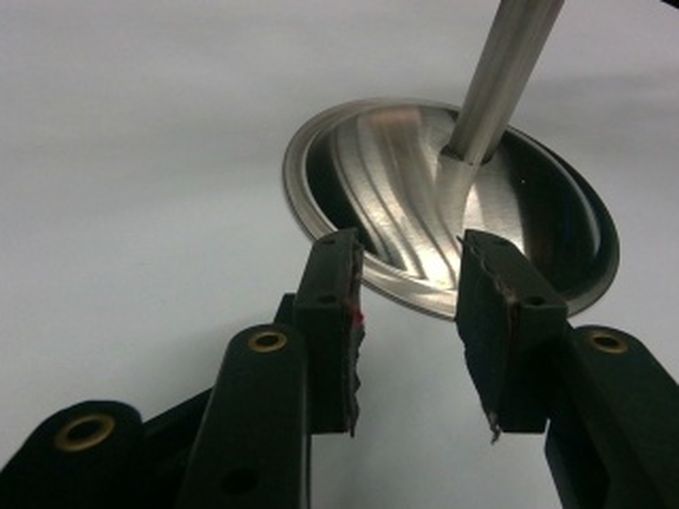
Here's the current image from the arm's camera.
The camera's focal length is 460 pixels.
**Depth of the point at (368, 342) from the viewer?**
Around 141mm

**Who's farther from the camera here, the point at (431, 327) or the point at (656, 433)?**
The point at (431, 327)

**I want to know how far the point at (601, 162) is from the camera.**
Around 243mm

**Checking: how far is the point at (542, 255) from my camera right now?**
Around 177mm

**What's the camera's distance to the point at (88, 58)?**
Around 231mm

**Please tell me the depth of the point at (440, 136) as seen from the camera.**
Around 222mm

